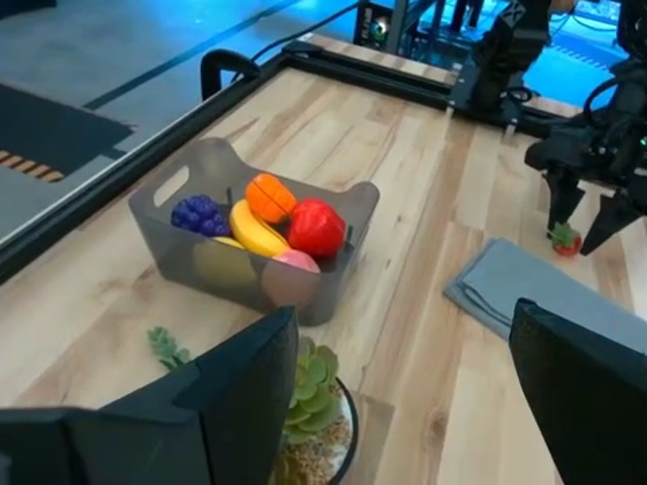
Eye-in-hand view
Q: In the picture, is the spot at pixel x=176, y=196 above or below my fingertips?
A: above
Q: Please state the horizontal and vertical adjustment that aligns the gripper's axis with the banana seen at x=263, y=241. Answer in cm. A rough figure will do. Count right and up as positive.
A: [-11, -8]
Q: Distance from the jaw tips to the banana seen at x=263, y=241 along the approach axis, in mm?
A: 298
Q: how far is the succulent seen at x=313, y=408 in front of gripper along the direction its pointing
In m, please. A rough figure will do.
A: 0.12
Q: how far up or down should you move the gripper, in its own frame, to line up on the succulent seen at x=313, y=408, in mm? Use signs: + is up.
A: -129
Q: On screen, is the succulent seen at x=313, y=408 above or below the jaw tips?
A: below
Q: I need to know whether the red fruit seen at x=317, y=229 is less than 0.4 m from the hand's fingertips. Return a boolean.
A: true
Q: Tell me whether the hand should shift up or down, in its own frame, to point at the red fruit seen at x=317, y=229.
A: down
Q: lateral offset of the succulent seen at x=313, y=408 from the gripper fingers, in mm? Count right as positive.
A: -40
